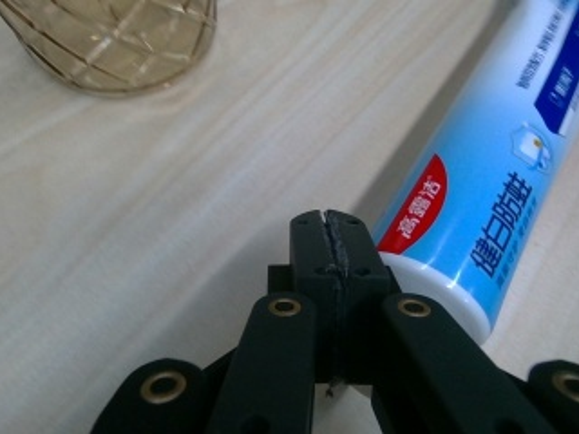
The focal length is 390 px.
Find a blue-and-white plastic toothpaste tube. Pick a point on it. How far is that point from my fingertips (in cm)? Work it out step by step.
Where the fingertips would meet: at (323, 243), depth: about 11.4 cm
Blue-and-white plastic toothpaste tube: at (453, 228), depth: about 10.7 cm
Ahead = object depth - fingertip depth = 10.7 - 11.4 = -0.7 cm
Right of the fingertips: about 3.5 cm
Down from the fingertips: about -0.4 cm
Distance = sqrt(ahead^2 + right^2 + down^2) = sqrt((-0.7)^2 + 3.5^2 + (-0.4)^2) = 3.6 cm
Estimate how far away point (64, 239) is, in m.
0.120
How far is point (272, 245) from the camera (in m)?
0.126
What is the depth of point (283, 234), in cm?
12.8
